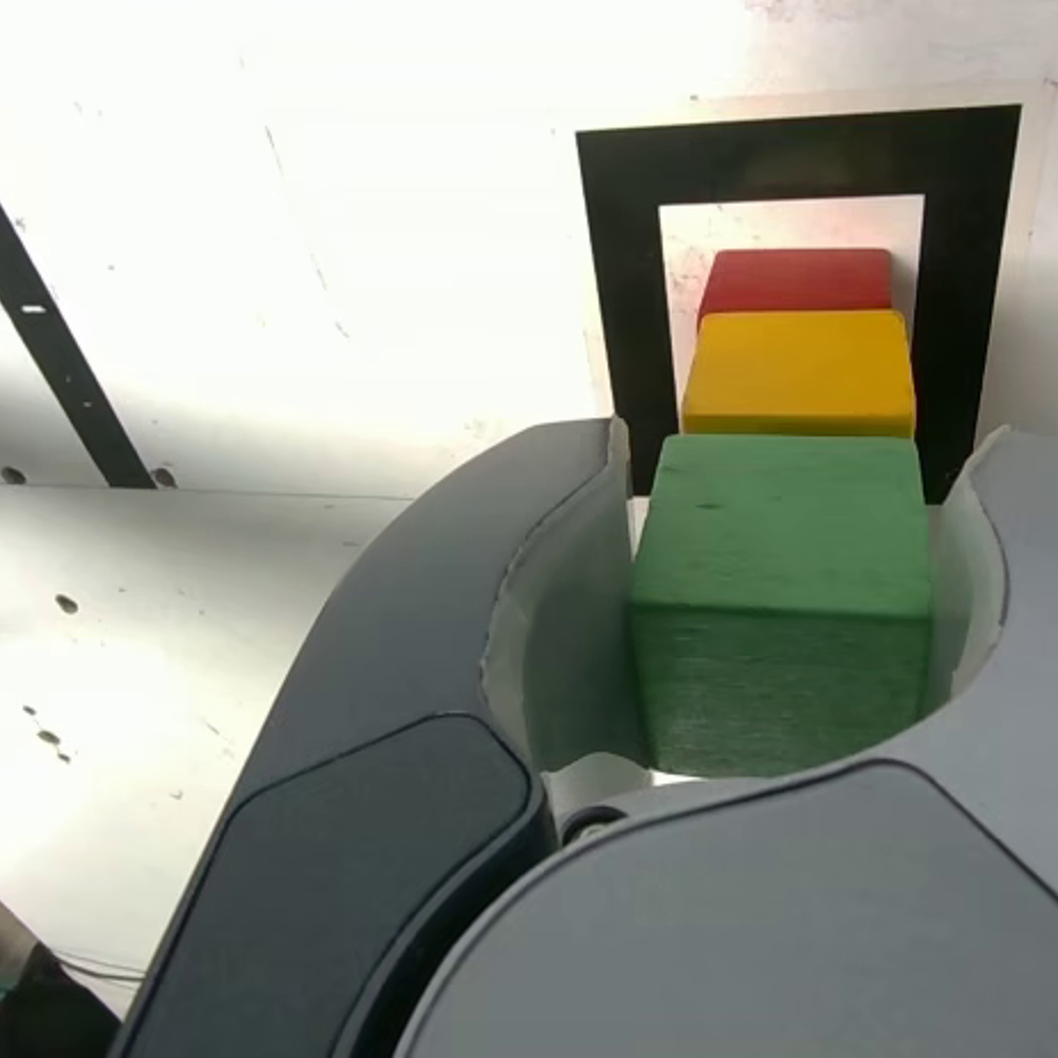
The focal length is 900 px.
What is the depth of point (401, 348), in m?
0.254
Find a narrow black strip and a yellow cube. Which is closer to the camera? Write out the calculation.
Narrow black strip: at (33, 293), depth: about 26.8 cm
Yellow cube: at (821, 373), depth: about 16.3 cm
Depths: 16.3 < 26.8
Closer to the camera: yellow cube
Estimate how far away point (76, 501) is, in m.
0.323
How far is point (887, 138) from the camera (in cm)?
19.5
